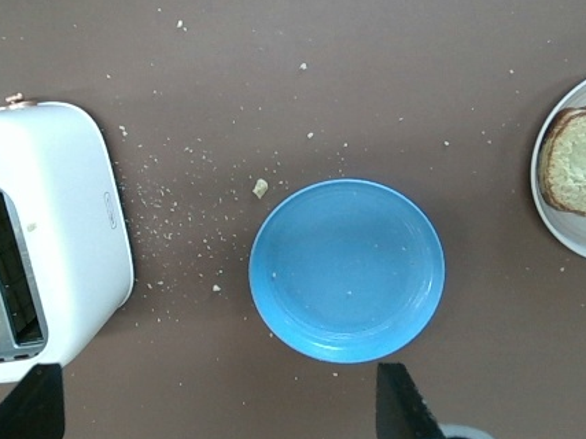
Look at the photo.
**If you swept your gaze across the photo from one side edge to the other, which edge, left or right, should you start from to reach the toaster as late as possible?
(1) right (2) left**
1

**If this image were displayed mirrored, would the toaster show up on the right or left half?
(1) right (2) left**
1

